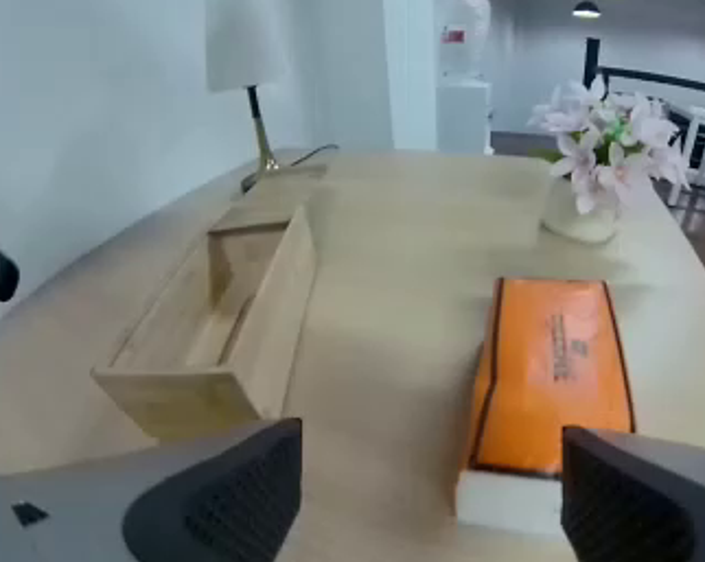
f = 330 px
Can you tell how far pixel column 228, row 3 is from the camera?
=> around 18.2 inches
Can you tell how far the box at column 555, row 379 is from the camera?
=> around 5.7 inches
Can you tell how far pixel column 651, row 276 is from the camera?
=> around 10.9 inches
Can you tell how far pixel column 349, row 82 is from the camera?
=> around 42.3 inches
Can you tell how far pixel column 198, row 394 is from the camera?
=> around 7.9 inches
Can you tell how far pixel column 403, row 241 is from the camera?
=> around 16.9 inches
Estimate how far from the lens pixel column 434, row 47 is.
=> around 51.4 inches
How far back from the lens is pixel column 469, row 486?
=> around 5.4 inches
